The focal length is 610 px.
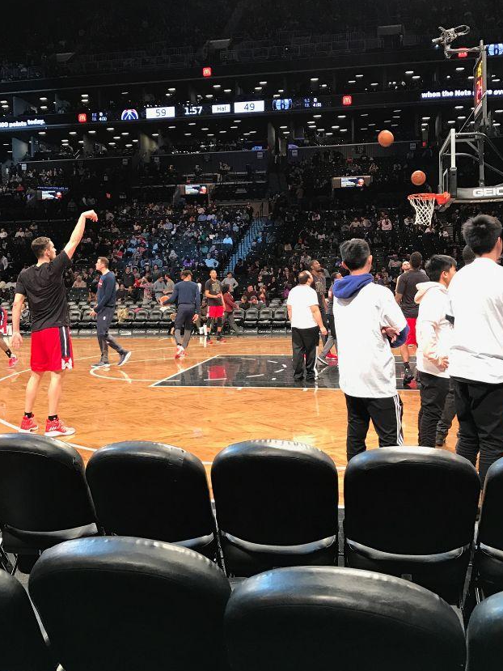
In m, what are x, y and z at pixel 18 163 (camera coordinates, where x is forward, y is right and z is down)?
(34.45, -13.43, -9.91)

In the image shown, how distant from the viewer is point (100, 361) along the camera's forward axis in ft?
36.4

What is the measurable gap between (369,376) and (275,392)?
14.4 ft

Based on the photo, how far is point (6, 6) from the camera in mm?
33218

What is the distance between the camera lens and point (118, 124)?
3213cm

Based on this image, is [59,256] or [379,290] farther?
[59,256]

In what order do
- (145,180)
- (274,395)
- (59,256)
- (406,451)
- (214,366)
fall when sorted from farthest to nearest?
(145,180) → (214,366) → (274,395) → (59,256) → (406,451)

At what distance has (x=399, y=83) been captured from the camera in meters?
30.0

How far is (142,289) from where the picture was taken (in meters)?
19.9

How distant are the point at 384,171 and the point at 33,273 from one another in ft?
81.3

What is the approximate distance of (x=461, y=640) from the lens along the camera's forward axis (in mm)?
1047

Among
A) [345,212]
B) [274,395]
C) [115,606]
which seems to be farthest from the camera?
[345,212]

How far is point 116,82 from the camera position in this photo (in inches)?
1229

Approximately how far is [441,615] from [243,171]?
34157 millimetres

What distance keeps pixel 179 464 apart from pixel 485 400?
2141mm

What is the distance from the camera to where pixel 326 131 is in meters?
34.2

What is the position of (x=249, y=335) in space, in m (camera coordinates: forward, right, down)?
(16.52, -0.06, -0.01)

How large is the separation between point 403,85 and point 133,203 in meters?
14.2

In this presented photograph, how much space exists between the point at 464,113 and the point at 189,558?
34.2m

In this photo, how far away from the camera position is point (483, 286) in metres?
3.43

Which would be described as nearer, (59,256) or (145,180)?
(59,256)

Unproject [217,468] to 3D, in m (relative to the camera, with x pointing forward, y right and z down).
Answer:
(2.02, -0.11, 0.43)

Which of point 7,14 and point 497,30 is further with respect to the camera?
point 7,14
